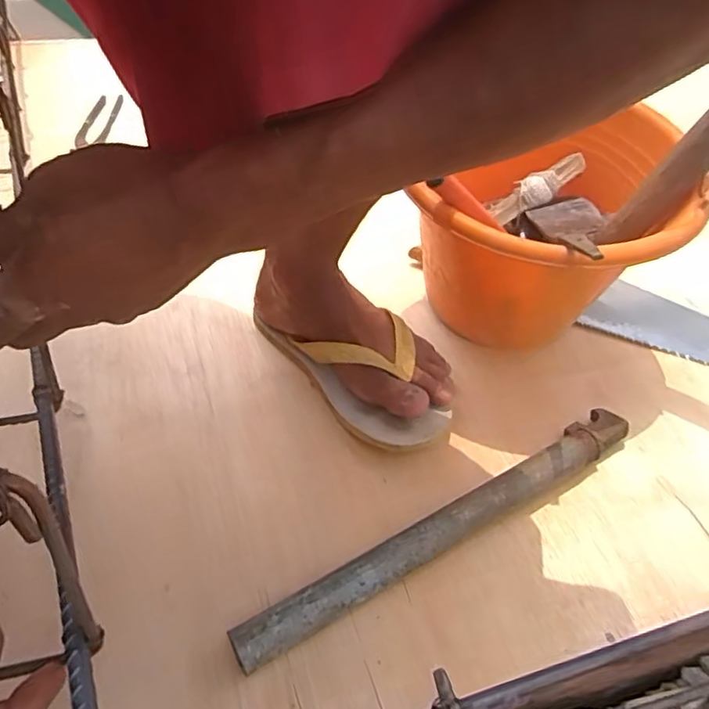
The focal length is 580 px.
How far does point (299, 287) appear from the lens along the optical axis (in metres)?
0.48

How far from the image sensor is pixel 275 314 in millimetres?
533

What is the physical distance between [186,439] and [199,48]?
0.30m

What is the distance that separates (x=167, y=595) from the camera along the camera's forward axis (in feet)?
1.24

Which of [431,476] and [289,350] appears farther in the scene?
[289,350]

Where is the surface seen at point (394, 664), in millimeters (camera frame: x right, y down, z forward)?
(24, 185, 345)

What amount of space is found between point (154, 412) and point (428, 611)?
27.3cm

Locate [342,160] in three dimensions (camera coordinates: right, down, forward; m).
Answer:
(-0.005, -0.073, 0.216)

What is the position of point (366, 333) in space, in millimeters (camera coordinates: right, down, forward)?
(10, -17, 479)

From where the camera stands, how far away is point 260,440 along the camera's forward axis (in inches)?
18.69

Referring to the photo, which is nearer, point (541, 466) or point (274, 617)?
point (274, 617)

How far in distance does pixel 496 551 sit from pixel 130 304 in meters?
0.29

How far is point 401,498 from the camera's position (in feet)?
1.42

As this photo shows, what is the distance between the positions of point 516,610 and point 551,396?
0.21m

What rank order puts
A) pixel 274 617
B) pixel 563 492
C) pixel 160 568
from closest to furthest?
pixel 274 617 < pixel 160 568 < pixel 563 492

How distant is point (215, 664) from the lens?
1.127 feet

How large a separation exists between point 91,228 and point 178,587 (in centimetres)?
25.5

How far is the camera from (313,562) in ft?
1.30

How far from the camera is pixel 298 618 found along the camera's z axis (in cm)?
33.9

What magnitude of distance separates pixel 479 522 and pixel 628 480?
0.469ft

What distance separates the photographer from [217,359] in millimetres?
541

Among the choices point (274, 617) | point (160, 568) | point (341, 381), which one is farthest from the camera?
point (341, 381)
